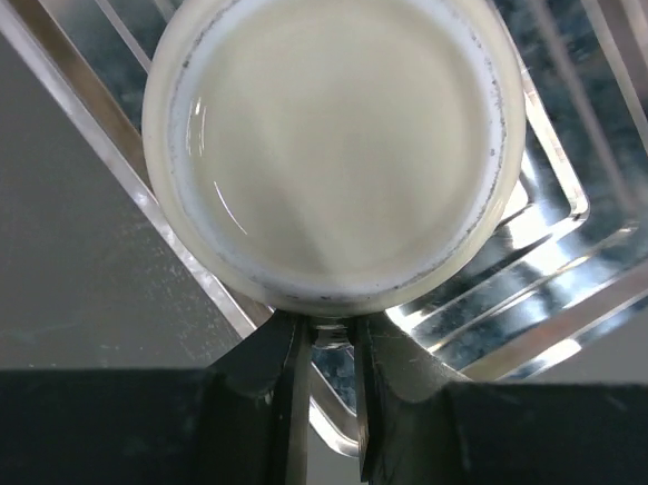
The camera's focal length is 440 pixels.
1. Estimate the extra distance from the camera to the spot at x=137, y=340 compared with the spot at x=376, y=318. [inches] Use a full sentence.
How much farther the spot at x=137, y=340 is than the spot at x=376, y=318 from the camera: 5.3 inches.
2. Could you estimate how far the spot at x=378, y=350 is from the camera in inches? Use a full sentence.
Along the camera's viewing axis, the spot at x=378, y=350 is 3.5 inches out.
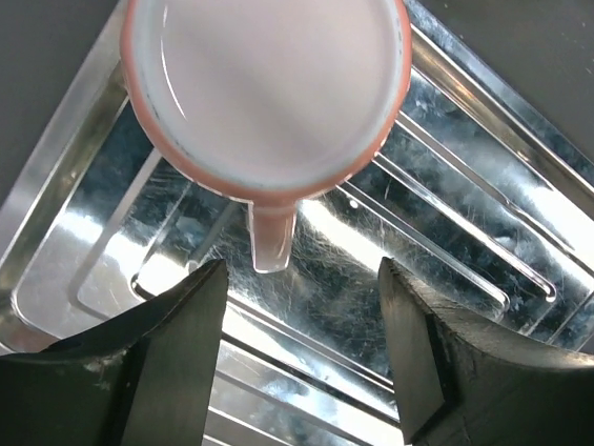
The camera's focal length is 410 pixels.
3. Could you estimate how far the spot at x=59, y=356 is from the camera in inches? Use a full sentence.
Along the camera's viewing axis, the spot at x=59, y=356 is 2.6 inches out.
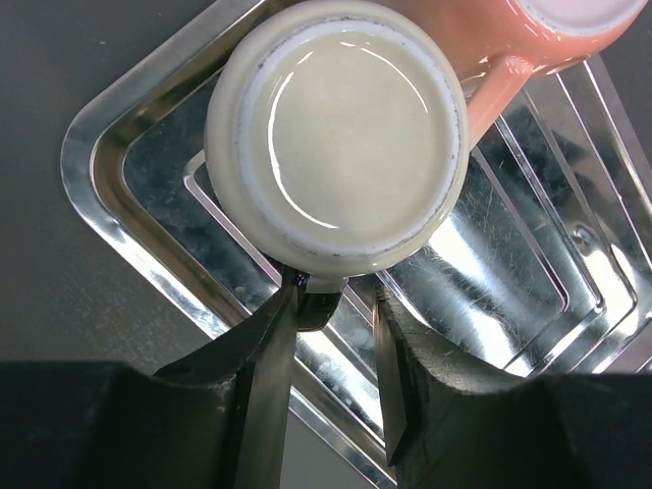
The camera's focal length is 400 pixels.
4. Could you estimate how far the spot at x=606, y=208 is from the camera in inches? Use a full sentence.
Along the camera's viewing axis, the spot at x=606, y=208 is 10.1 inches out.
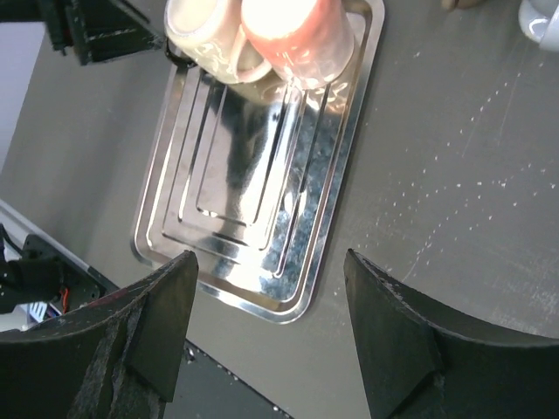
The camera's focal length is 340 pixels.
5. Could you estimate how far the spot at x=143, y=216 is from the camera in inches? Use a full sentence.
Along the camera's viewing axis, the spot at x=143, y=216 is 17.6 inches out.
